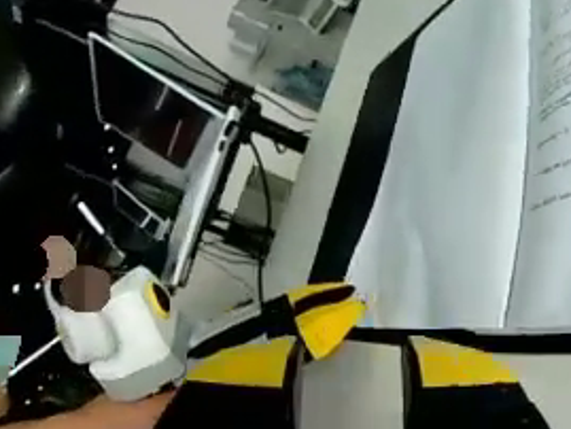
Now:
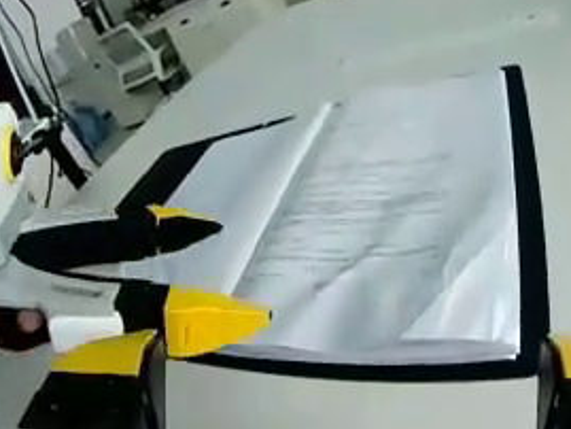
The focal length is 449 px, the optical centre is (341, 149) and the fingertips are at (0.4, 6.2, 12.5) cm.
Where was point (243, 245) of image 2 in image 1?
[507, 163]
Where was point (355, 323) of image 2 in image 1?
out of view
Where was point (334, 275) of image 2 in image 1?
out of view
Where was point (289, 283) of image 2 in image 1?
out of view
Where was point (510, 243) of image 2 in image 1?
out of view
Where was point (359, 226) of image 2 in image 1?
out of view
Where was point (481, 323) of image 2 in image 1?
out of view
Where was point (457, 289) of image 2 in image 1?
out of view
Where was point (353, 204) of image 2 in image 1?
out of view
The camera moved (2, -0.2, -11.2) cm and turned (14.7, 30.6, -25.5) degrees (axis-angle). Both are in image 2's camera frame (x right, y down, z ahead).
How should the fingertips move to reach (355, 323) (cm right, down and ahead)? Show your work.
In image 1: out of view, so can't triangulate
Estimated depth ≈ 22.8 cm
Right of the camera ≈ 0.8 cm
Down from the camera ≈ 9.4 cm
From the fingertips = (right, down, depth) − fingertips = (0.8, 9.4, 22.8) − (0.4, 6.2, 12.5) = (0.4, 3.2, 10.3) cm
Would the fingertips close on that exact spot? no
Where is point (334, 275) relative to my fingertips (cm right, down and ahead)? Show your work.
In image 1: out of view, so can't triangulate
Estimated depth ≈ 26.8 cm
Right of the camera ≈ -0.4 cm
Down from the camera ≈ 7.7 cm
From the fingertips = (right, down, depth) − fingertips = (-0.4, 7.7, 26.8) − (0.4, 6.2, 12.5) = (-0.8, 1.5, 14.3) cm
Would the fingertips close on that exact spot? no
